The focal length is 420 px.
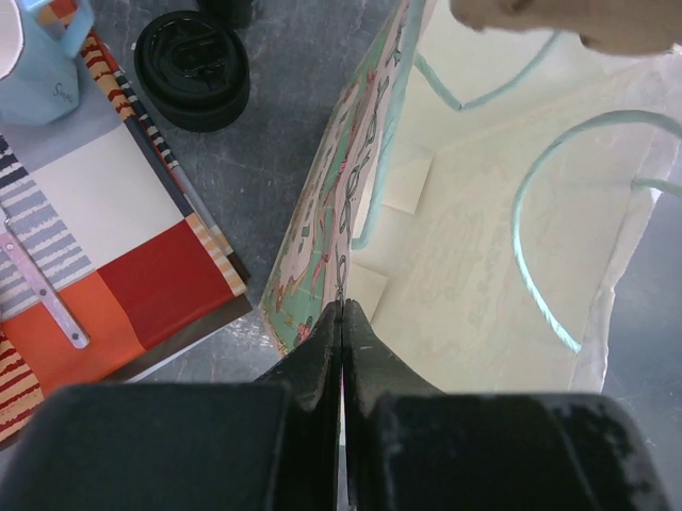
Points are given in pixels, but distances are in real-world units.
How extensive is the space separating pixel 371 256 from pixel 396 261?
0.03 metres

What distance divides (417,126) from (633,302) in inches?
13.12

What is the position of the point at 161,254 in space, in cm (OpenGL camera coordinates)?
(-16.8, 0.2, -37.7)

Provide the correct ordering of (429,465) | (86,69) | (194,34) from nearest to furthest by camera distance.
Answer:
(429,465), (194,34), (86,69)

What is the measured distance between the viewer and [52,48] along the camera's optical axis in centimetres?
29.4

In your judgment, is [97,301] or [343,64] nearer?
[97,301]

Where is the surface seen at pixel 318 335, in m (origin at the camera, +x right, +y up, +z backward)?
(-0.007, -0.020, -0.108)

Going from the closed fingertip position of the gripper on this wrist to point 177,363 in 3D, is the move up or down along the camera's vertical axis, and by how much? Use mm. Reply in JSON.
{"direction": "down", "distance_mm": 81}

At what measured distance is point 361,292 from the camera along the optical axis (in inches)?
16.16

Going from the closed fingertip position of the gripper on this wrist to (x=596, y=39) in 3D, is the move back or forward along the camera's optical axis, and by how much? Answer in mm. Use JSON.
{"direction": "back", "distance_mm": 40}

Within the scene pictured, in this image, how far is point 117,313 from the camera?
373 mm

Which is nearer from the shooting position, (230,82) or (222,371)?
(230,82)

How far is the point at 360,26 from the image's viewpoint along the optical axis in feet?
1.33

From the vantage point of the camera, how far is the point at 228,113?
1.181 feet

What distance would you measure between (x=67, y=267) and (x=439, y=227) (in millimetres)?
336

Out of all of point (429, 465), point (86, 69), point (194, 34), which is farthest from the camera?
point (86, 69)

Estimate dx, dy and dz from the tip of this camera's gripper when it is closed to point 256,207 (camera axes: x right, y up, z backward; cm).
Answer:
(-8.4, 6.6, -24.7)

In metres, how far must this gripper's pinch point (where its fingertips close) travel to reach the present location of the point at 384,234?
0.27

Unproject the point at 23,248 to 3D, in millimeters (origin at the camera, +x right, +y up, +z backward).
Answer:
(-278, 7, -356)

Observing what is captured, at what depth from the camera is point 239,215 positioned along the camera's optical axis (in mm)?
394

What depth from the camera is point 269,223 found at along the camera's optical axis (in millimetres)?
400

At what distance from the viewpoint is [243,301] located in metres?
0.40

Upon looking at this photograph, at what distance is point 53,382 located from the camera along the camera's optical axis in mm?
365

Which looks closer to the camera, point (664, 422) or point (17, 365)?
point (17, 365)

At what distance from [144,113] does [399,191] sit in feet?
0.80

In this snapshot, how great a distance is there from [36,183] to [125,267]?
0.10m

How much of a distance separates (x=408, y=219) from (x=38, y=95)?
31.4cm
